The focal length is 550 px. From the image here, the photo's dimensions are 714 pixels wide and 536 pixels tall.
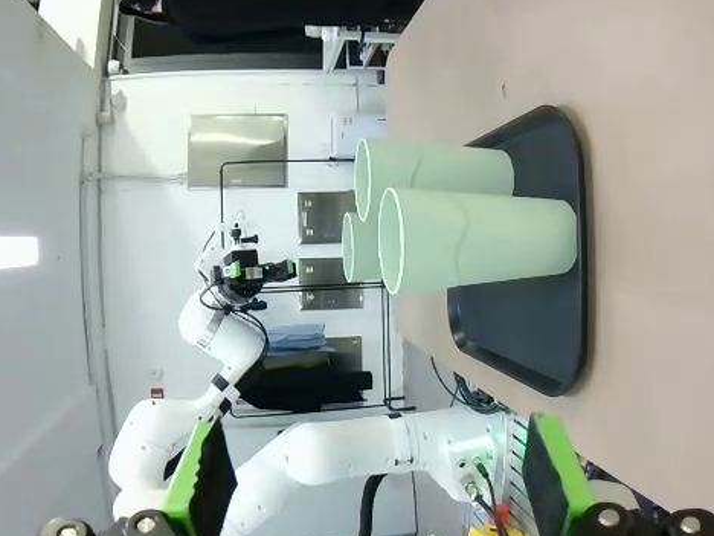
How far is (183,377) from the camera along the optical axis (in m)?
4.20

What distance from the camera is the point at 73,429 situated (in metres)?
3.41

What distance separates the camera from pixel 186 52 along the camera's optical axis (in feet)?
14.00

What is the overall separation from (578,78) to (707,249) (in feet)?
0.67

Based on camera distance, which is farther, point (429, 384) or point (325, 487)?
point (325, 487)

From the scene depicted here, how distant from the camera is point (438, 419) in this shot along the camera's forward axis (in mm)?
982

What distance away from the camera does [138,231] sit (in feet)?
13.71

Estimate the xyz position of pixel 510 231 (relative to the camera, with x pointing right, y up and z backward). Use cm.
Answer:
(12.2, 2.9, -42.8)

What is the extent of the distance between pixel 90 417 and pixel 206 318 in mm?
3356

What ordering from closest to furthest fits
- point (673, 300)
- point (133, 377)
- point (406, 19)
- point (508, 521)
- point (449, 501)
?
point (673, 300), point (508, 521), point (406, 19), point (449, 501), point (133, 377)

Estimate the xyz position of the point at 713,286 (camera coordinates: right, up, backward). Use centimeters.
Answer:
(21.7, -1.1, -29.0)

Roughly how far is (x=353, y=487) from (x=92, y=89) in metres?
3.85

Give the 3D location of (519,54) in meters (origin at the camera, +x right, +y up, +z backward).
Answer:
(0.169, 0.225, -0.536)

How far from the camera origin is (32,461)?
277.8 centimetres

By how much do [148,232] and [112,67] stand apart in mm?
1444

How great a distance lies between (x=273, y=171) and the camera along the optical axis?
4344 millimetres

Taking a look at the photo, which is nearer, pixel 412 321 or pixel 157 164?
pixel 412 321

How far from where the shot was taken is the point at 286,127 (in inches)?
171.95

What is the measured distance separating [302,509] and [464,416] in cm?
375.8

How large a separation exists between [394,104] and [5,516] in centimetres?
286.5

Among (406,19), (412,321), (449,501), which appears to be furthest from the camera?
(449,501)

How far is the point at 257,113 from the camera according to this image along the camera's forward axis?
4.34 meters

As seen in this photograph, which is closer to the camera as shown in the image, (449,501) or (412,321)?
(412,321)
